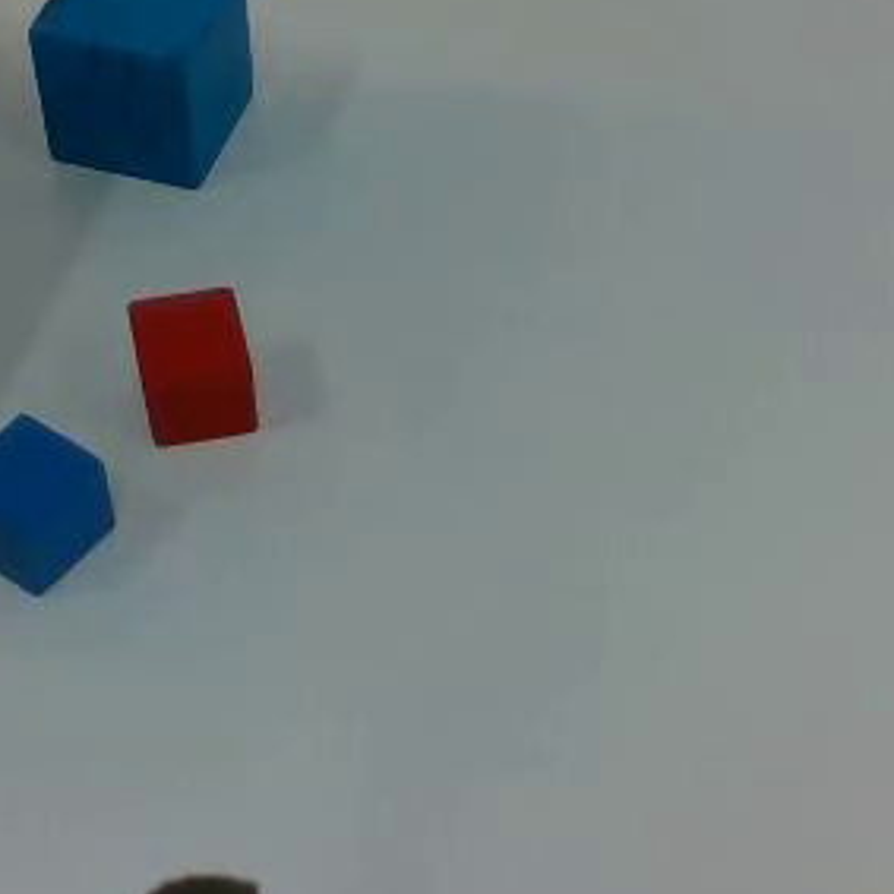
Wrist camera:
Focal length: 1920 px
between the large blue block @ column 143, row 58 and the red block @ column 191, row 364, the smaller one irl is the red block.
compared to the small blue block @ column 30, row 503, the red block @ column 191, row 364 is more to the right in this shot.
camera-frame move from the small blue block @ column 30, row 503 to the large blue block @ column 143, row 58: 0.020 meters right, 0.129 meters up and 0.082 meters forward
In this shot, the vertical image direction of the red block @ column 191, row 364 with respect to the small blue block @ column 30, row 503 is up.
